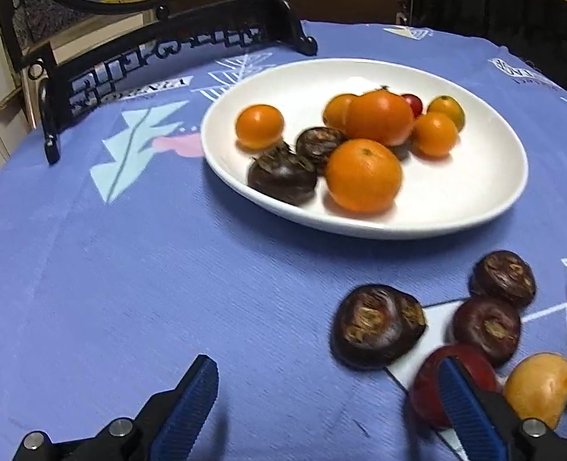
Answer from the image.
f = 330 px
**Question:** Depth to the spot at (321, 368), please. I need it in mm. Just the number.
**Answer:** 150

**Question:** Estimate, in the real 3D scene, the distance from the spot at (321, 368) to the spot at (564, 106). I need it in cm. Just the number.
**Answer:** 49

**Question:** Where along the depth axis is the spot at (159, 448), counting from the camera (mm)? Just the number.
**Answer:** 66

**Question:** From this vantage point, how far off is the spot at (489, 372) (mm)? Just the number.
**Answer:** 110

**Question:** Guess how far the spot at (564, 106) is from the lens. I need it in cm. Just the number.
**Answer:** 33

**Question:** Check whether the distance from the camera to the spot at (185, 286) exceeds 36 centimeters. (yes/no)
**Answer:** no

